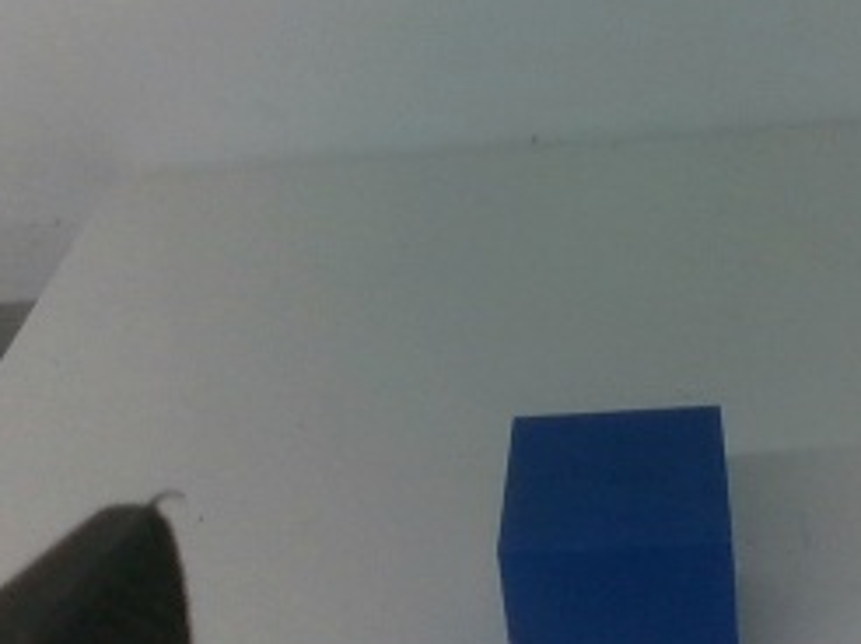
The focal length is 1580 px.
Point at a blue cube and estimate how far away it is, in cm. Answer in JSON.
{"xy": [621, 512], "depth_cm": 34.6}
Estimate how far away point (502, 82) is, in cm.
62.5
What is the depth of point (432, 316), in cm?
52.6
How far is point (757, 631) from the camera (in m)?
0.381
